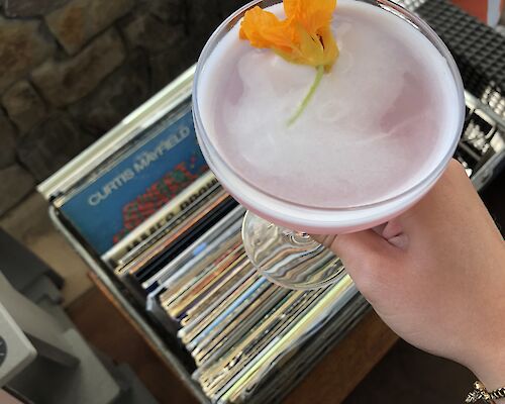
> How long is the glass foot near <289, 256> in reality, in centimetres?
6 cm.
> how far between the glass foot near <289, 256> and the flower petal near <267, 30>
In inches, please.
7 in.
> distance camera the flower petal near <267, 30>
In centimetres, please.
40 cm.
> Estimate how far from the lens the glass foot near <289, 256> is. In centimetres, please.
53 cm.
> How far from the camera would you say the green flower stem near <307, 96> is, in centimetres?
40 cm.
